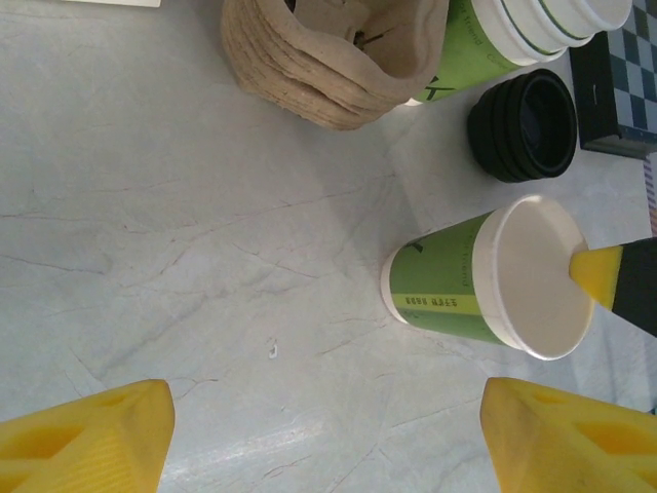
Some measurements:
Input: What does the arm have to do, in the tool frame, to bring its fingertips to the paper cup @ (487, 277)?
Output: Right: 8.1 cm, down: 2.8 cm, forward: 10.4 cm.
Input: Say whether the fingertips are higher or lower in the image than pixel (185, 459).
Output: Higher.
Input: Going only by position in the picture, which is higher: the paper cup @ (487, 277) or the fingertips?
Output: The paper cup @ (487, 277).
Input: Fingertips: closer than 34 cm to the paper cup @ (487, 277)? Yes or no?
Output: Yes.
